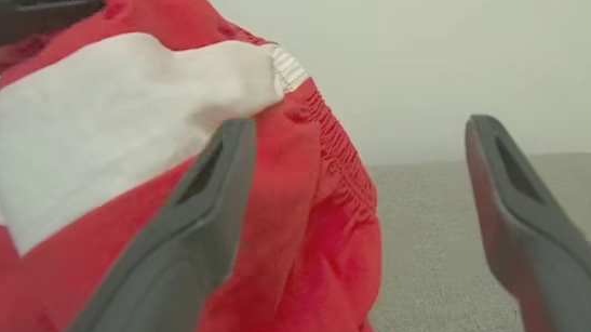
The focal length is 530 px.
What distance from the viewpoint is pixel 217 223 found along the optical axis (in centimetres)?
9.3

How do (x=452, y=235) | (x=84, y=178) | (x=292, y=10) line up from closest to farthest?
(x=84, y=178), (x=452, y=235), (x=292, y=10)

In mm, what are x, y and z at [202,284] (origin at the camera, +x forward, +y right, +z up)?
(90, -14, -18)

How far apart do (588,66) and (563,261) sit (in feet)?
2.17

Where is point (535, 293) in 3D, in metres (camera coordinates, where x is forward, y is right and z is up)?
(0.072, 0.032, -0.017)

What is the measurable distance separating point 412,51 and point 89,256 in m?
0.54

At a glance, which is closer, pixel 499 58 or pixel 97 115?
pixel 97 115

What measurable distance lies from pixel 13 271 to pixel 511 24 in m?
0.59

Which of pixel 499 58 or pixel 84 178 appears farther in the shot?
pixel 499 58

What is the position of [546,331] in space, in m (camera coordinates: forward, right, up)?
(0.068, 0.032, -0.021)

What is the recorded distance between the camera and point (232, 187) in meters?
0.10

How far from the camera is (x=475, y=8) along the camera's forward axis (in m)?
0.59

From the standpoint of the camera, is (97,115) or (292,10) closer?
(97,115)

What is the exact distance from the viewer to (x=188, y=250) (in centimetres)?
8.8

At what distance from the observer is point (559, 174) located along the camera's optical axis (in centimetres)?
50.9

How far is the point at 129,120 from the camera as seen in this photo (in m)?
0.14

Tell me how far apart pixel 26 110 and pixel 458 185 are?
1.355 feet

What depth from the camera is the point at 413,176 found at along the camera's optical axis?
51.4 centimetres

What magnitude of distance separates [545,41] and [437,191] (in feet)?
0.92

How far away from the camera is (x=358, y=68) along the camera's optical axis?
0.64 m

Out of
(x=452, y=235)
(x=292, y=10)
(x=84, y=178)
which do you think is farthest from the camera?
(x=292, y=10)

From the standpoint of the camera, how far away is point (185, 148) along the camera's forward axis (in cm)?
14.6

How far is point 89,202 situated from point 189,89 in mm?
37
